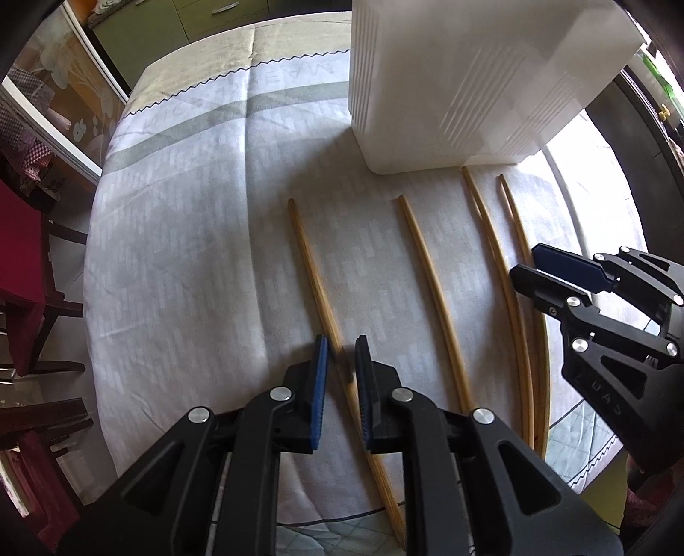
Operator: Checking: how far is the white slotted utensil holder at x=466, y=81 from the surface at x=181, y=166? Give it in centimetres.
Robot: Approximately 17.7 centimeters.
Operator: How far into the scene is the surface at x=320, y=483, counting from the camera? Give it in centimetres.
Robot: Approximately 11.4 centimeters.
Operator: How far away does the surface at x=284, y=146 sit from the point where this was shot? Give it in centimetres.
Robot: Approximately 15.0 centimeters.
Operator: Which one is farther, camera-wise: the white slotted utensil holder at x=466, y=81 or the surface at x=296, y=454?
Robot: The surface at x=296, y=454.
